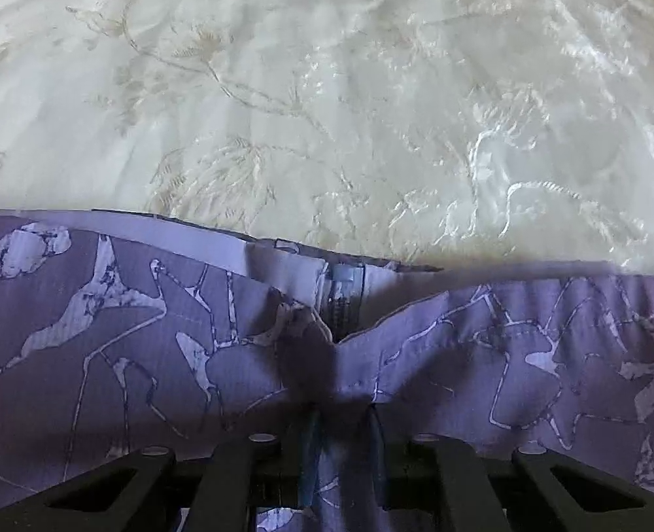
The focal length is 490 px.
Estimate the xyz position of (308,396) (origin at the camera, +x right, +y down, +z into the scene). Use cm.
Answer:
(-0.6, 3.9, 14.2)

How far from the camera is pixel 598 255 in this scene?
21.1 centimetres

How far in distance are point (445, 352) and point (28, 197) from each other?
0.585ft

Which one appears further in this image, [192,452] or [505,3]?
[505,3]

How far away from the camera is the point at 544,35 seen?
0.326m

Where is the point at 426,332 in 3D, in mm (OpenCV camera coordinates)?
(32, 21, 155)

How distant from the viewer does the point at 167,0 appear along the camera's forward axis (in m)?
0.250

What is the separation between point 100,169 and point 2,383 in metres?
0.103

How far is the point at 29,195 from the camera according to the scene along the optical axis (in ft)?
0.592

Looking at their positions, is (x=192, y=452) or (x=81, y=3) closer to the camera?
(x=192, y=452)

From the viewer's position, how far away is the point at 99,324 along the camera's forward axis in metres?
0.142

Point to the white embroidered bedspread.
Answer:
[351,64]

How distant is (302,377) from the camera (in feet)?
0.472

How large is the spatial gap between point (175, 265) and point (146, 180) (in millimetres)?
63

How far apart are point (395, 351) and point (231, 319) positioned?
5.2 centimetres

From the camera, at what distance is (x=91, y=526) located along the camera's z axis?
6.2cm

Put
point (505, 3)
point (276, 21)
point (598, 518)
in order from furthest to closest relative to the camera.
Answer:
point (505, 3) > point (276, 21) > point (598, 518)

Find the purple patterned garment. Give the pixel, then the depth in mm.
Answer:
(89, 339), 140 mm

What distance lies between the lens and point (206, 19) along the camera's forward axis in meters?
0.249
